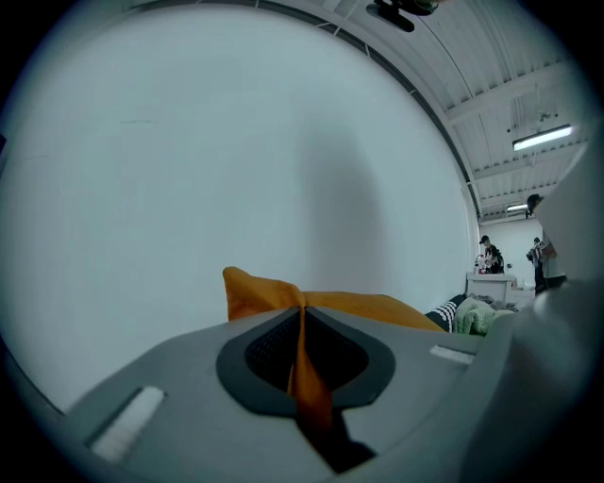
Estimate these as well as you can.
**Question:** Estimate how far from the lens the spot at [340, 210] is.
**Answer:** It's roughly 11.4 inches from the lens.

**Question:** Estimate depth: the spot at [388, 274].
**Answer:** It's about 13.0 inches away.

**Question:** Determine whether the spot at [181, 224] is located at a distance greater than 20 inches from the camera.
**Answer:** No.

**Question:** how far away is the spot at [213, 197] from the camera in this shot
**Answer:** Looks like 8.2 inches.

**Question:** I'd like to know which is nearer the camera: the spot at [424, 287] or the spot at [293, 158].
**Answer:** The spot at [293, 158] sits closer.

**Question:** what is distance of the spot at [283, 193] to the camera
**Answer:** Maybe 9.7 inches.

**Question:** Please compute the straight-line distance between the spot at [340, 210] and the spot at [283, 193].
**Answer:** I get 4.8 inches.

